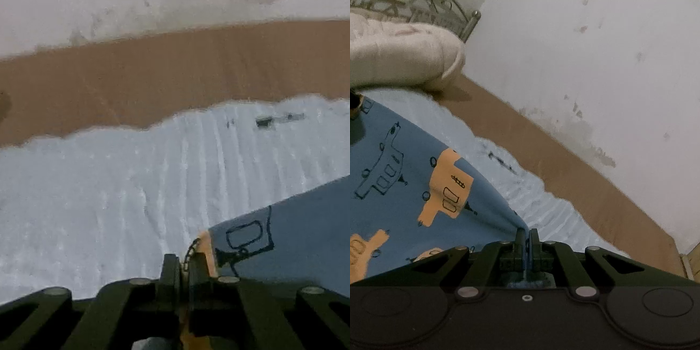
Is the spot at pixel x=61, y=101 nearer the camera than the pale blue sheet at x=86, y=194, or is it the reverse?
The pale blue sheet at x=86, y=194.

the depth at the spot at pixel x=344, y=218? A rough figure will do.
18cm.

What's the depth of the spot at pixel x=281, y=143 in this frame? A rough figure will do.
40cm.

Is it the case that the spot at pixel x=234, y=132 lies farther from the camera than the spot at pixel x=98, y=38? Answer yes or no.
No.

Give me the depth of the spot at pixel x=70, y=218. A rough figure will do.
35cm.

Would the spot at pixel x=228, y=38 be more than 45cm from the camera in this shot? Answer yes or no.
Yes.

